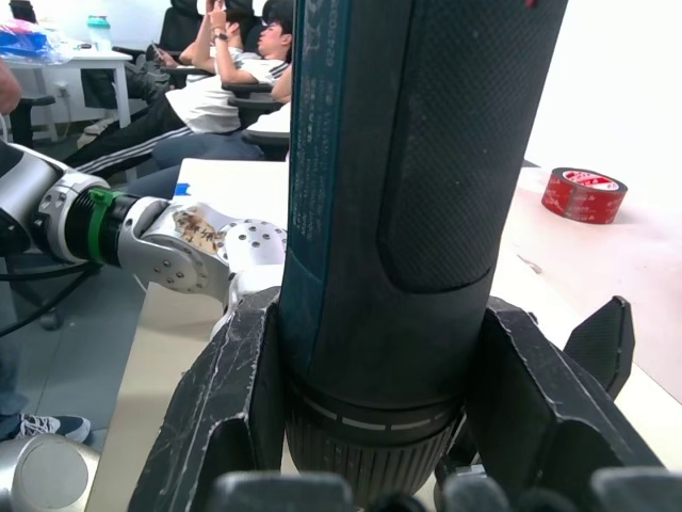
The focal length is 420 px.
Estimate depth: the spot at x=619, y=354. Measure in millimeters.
167
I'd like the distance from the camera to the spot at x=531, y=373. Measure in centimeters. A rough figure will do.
6
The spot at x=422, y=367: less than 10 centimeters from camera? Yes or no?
Yes
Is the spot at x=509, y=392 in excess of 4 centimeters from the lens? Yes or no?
Yes
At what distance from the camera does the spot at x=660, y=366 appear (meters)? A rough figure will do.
0.34
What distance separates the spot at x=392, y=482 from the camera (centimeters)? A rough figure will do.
8
